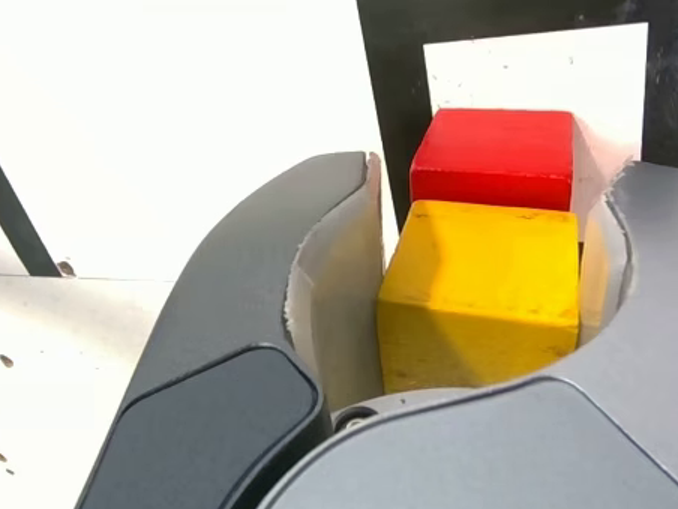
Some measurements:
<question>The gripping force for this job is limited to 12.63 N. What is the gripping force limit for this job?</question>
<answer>The gripping force limit is 12.63 N.</answer>
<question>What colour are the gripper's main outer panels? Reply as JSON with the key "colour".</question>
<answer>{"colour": "grey"}</answer>
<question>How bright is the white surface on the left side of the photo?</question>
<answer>It is very bright and looks overexposed, with most of its detail washed out.</answer>
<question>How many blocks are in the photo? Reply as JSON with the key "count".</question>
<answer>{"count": 2}</answer>
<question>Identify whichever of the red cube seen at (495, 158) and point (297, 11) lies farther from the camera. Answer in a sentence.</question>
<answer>Between the red cube seen at (495, 158) and point (297, 11), the greater distance from the camera belongs to point (297, 11).</answer>
